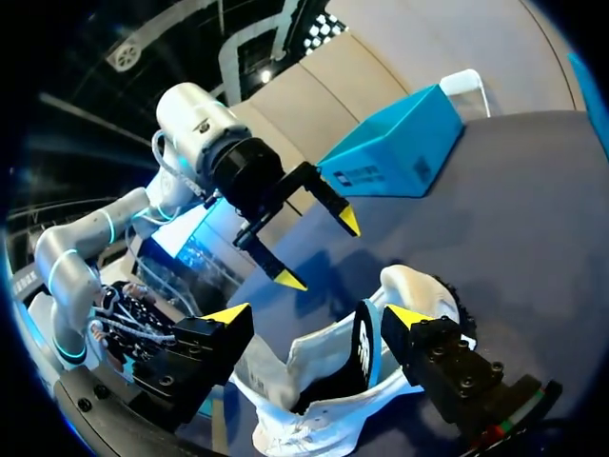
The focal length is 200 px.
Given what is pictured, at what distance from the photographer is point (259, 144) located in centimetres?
16.6

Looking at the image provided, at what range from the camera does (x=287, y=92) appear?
1912mm

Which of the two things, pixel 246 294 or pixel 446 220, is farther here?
pixel 246 294

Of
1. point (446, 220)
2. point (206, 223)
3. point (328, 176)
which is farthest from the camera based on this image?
point (206, 223)

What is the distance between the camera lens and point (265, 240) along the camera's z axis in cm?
196.1

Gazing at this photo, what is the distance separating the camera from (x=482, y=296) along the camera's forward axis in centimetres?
15.5

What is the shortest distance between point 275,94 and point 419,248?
7.862 feet

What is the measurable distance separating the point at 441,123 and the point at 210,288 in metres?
2.344

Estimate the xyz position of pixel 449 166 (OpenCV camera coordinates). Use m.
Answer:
(0.279, -0.145, 0.342)

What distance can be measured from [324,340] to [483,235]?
0.772 ft

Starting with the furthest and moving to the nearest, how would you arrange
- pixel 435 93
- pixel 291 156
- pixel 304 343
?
pixel 291 156, pixel 435 93, pixel 304 343

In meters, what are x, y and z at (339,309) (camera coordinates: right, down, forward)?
(0.035, 0.127, 0.318)

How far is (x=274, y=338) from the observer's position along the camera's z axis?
1.268 feet

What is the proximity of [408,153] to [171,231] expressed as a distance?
1.857 meters

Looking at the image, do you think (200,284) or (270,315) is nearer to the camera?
(270,315)

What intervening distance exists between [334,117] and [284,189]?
232.8 centimetres

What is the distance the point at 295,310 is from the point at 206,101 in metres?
0.422

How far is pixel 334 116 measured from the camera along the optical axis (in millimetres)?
2103

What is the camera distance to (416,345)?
0.065 meters

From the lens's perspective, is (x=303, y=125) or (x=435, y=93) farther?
(x=303, y=125)

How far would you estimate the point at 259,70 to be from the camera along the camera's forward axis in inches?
149.02

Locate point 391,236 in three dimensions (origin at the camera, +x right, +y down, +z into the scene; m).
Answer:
(0.134, 0.004, 0.350)

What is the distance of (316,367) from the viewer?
163 millimetres
